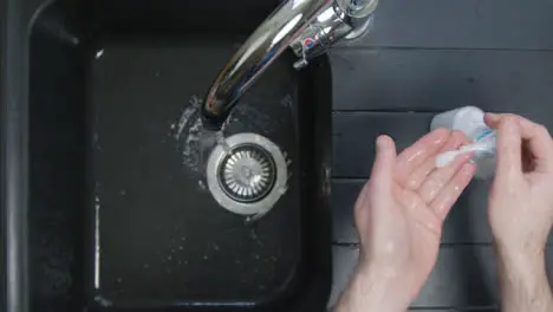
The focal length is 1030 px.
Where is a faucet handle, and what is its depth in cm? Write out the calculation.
Location: (319, 36)
Edge pixels: (294, 67), (339, 11)
Span in pixels = √((339 − 294)² + (67 − 11)²) = 72 px
True span ≈ 7.9 cm
Depth = focal length × true span / span in pixels = 1030 × 7.9 / 72 = 113.0 cm
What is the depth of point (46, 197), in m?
1.272
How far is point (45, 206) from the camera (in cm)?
126.7
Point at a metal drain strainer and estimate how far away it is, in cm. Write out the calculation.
Location: (247, 174)
Edge pixels: (234, 135), (260, 213)
Span in pixels = √((260 − 234)² + (213 − 135)²) = 82 px
True span ≈ 11.3 cm
Depth = focal length × true span / span in pixels = 1030 × 11.3 / 82 = 141.9 cm
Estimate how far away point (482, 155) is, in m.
1.226
